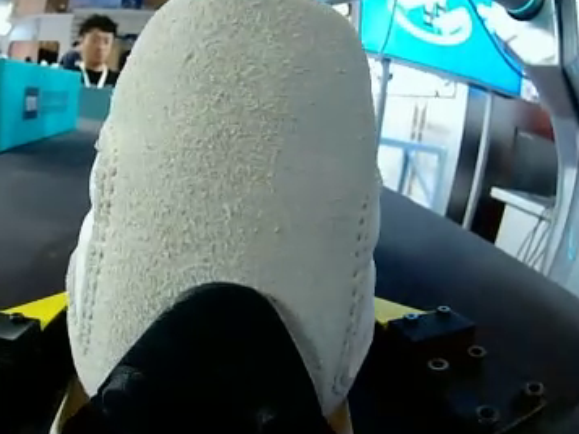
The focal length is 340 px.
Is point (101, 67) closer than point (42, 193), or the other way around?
point (42, 193)

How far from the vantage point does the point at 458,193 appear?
199.6 cm

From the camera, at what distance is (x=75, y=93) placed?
2.039ft

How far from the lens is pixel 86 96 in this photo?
3.410 feet

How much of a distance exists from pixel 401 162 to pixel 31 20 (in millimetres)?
6235

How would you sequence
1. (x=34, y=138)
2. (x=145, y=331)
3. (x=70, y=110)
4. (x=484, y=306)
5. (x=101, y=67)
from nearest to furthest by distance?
(x=145, y=331)
(x=484, y=306)
(x=34, y=138)
(x=70, y=110)
(x=101, y=67)

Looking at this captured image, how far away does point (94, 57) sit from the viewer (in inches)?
55.48

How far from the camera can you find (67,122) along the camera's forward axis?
0.611 metres

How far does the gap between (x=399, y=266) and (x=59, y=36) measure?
6.100 m

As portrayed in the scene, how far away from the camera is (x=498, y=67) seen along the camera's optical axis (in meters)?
1.535

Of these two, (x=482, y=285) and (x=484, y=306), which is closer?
(x=484, y=306)

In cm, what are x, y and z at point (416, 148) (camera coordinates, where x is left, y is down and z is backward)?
(-101.4, -50.0, -254.7)

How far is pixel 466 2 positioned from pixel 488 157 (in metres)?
0.915

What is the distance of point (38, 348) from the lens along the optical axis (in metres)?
0.060

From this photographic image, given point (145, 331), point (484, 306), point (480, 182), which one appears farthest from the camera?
point (480, 182)

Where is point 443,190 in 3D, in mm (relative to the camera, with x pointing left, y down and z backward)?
(-1065, -144, -2189)

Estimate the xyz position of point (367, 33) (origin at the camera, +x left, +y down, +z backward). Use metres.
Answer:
(-0.404, -0.835, -1.424)

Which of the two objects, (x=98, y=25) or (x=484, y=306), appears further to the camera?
(x=98, y=25)

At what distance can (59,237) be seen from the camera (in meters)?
0.201

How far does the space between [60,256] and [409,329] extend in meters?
0.198

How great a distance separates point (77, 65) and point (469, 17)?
2.126m

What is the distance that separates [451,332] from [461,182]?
2.180m

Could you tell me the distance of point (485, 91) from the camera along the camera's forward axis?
167.0 cm
